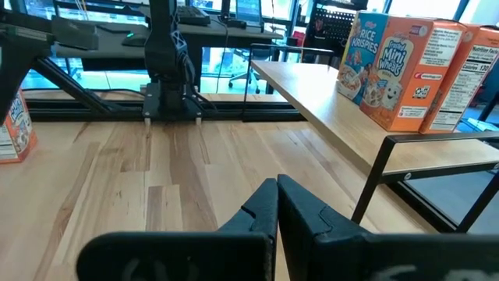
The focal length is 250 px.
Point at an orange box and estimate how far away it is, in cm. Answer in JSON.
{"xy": [419, 42], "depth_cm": 26.7}
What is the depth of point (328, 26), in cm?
211.4
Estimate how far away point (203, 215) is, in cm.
34.4
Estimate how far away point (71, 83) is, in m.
0.48
